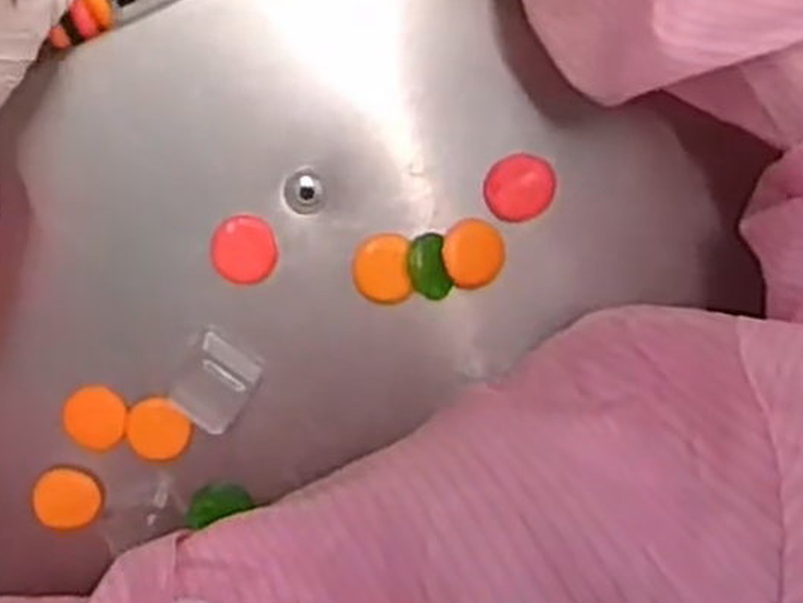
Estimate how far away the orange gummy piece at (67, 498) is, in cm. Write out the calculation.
Edge pixels: (31, 499), (103, 499)
Real size: about 3.2 cm
Size in pixels = 103 - 31 = 72 px
Focal length: about 1130 px
Depth = focal length * real size / size in pixels = 1130 * 3.2 / 72 = 50.2 cm
